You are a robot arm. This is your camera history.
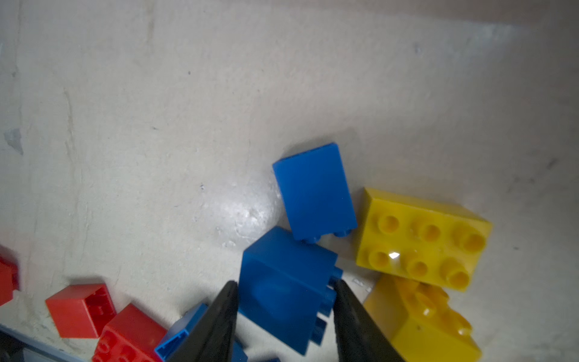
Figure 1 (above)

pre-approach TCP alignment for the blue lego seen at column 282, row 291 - Left 1mm; up 9mm.
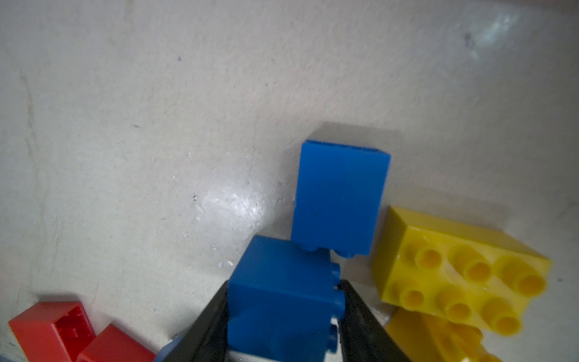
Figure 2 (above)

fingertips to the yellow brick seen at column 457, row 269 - Right 63mm; up 26mm; back 10mm.
